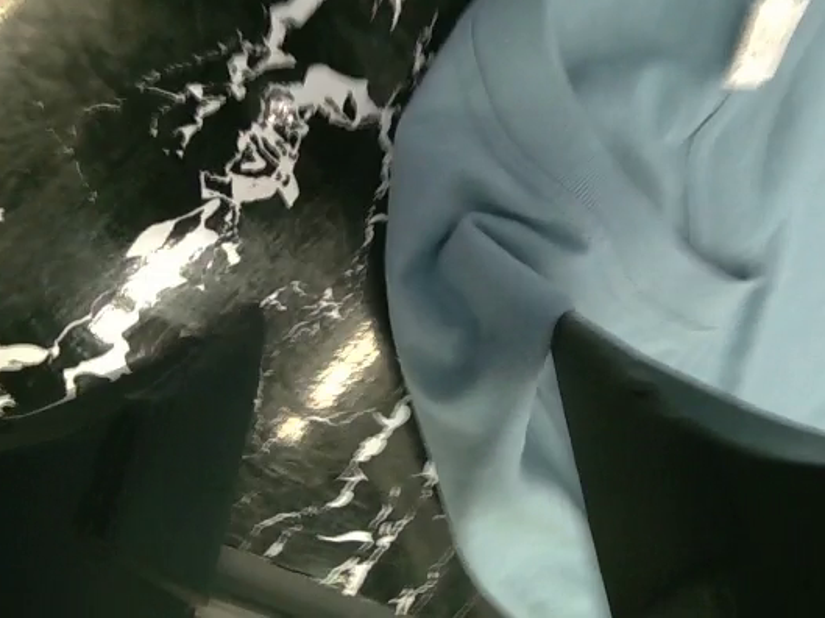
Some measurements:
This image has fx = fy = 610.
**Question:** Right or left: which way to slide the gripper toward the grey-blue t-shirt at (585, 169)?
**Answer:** right

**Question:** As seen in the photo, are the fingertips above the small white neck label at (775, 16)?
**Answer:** no

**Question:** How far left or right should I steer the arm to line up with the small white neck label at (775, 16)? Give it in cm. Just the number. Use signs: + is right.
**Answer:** 13.3

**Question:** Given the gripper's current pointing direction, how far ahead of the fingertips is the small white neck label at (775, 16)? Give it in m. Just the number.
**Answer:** 0.127

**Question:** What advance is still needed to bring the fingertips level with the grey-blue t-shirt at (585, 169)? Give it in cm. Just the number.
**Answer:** 6.6

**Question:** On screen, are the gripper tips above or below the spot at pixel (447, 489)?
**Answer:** above

